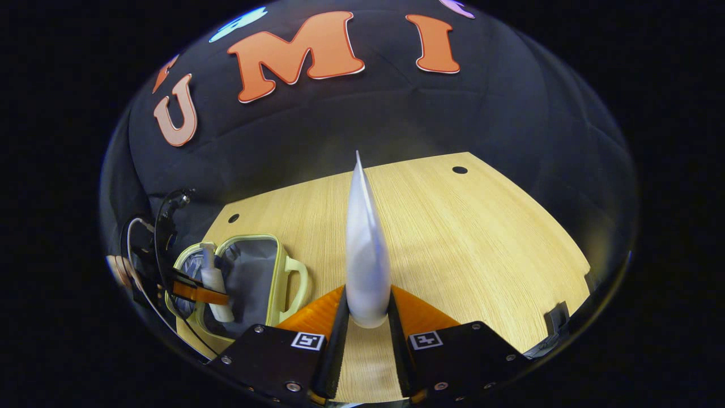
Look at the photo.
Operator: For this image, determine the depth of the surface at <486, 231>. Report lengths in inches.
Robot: About 14.1 in
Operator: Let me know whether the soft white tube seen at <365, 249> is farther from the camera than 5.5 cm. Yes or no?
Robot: Yes
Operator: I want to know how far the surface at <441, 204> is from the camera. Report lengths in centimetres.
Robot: About 45.9 cm
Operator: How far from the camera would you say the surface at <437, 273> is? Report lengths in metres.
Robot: About 0.311 m
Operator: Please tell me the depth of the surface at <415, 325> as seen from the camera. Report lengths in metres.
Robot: About 0.081 m
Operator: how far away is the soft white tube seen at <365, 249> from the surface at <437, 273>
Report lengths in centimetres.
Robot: About 27.8 cm
